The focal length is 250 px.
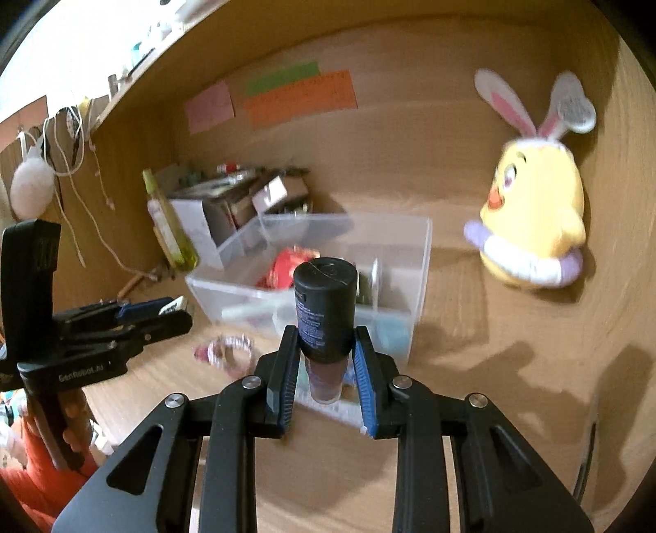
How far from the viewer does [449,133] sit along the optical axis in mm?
290

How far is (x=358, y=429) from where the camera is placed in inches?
6.95

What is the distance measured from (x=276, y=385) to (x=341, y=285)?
0.043 m

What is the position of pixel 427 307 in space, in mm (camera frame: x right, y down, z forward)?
(117, 40, 269)

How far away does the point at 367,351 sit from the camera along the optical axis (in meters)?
0.097

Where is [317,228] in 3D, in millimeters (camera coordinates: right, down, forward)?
(-8, -60, 351)

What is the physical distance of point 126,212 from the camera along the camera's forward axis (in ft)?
1.394

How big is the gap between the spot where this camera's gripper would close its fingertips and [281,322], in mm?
127

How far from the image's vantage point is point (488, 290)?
262mm

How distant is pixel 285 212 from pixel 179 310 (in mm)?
285

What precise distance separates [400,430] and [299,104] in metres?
0.440

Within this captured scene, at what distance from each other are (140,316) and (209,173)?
44.9 centimetres

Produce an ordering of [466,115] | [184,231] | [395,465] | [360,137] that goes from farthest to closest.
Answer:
[184,231] > [360,137] > [466,115] > [395,465]

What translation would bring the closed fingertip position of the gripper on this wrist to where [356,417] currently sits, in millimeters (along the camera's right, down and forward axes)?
(24, 78, 47)

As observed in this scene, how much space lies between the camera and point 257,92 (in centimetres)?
35.9

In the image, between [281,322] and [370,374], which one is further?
[281,322]

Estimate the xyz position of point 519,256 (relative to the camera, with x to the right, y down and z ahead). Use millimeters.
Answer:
(184, -15, 186)

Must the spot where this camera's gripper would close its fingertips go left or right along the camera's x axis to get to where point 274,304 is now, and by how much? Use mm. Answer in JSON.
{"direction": "left", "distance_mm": 46}

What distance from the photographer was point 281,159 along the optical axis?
0.431 m

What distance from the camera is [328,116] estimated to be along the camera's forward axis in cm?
34.9

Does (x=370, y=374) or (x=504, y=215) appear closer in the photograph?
(x=370, y=374)

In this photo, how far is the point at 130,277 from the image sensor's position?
1.498 feet

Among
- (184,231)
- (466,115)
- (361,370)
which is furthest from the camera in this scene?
(184,231)

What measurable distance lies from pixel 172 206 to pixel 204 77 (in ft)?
0.849

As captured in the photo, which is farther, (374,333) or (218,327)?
(218,327)

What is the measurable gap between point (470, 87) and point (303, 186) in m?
0.328

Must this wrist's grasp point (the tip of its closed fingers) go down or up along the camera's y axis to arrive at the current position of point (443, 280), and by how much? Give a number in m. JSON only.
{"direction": "up", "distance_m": 0.026}
